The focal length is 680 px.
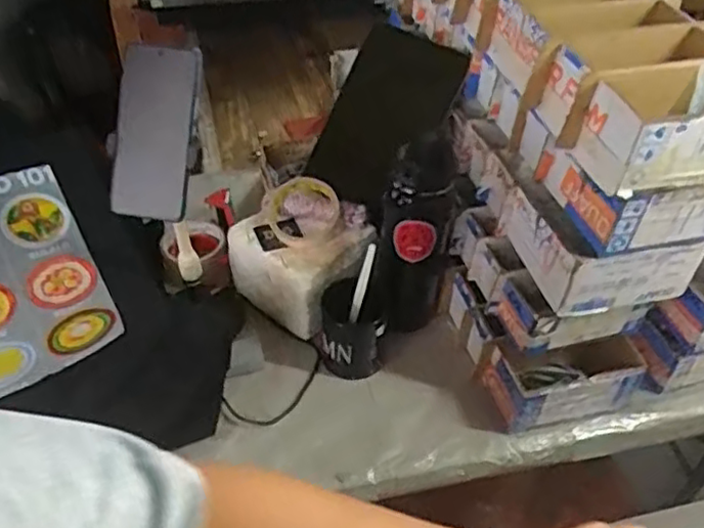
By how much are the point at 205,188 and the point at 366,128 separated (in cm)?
33.6

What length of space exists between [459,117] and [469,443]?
40.3 centimetres

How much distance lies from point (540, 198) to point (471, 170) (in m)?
0.107

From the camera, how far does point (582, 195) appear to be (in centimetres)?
65.6

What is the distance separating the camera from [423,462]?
0.762 metres

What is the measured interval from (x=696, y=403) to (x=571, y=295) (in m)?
0.289

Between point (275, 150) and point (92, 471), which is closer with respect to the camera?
point (92, 471)

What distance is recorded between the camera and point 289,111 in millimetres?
1432

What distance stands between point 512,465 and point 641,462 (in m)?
0.632

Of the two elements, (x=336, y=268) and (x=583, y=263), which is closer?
(x=583, y=263)

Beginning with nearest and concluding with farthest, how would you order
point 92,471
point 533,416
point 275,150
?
point 92,471, point 533,416, point 275,150

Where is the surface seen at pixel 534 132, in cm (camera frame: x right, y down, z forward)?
(20.0, -14.4, 74.3)

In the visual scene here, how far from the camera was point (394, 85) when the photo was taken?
0.956 meters

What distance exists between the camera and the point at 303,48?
1.689 metres

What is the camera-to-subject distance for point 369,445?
0.769 meters

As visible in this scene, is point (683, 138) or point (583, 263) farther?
point (583, 263)

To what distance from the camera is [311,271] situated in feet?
2.789

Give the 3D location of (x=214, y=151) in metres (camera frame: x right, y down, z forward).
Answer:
(-0.255, -0.208, 1.265)

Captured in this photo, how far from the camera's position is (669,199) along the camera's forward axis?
0.601m

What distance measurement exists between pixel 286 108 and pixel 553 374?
844mm

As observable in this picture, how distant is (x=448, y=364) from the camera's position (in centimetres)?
84.6

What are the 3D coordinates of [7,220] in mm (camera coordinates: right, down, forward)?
(-456, -58, 907)

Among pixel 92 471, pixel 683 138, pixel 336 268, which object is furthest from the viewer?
pixel 336 268
